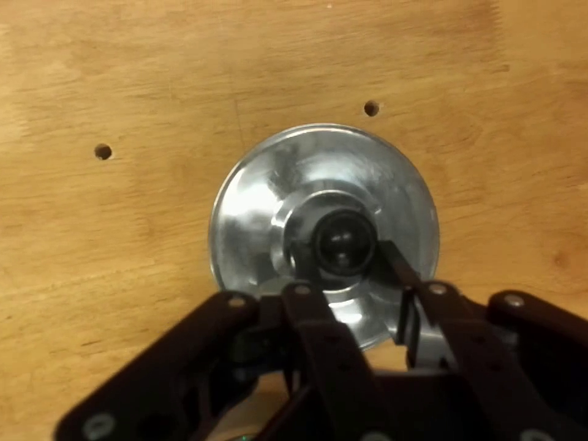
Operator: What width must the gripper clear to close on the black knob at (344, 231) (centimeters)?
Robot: Best guess: 2.4 cm.
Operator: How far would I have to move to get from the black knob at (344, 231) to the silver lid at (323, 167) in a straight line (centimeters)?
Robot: About 3.2 cm apart.
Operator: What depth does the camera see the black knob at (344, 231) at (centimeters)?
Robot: Maybe 17.1 cm.
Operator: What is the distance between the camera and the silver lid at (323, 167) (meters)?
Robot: Somewhere near 0.187 m.
